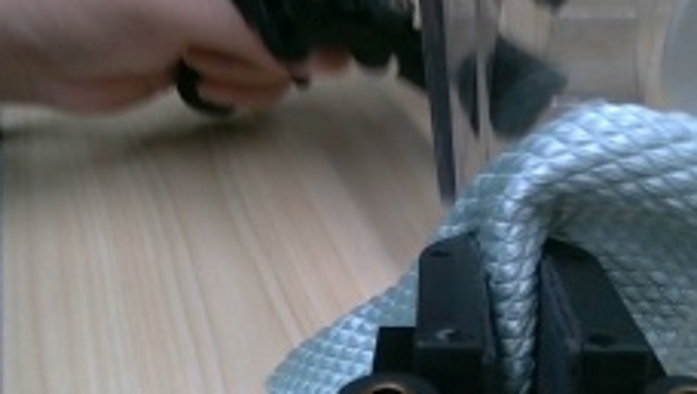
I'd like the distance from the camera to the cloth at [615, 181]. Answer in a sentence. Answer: The distance from the camera to the cloth at [615, 181] is 3.5 inches.
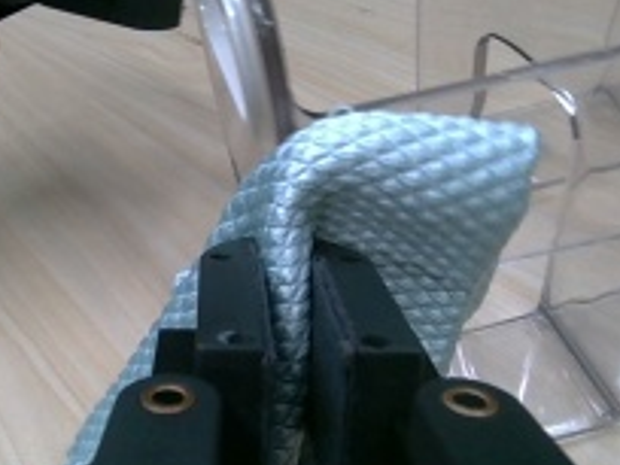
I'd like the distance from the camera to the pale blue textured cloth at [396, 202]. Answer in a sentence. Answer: The distance from the camera to the pale blue textured cloth at [396, 202] is 3.8 inches.
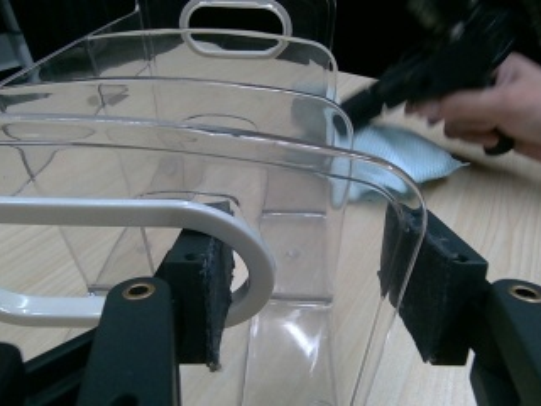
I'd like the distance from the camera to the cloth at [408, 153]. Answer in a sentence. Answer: The distance from the camera to the cloth at [408, 153] is 12.2 inches.
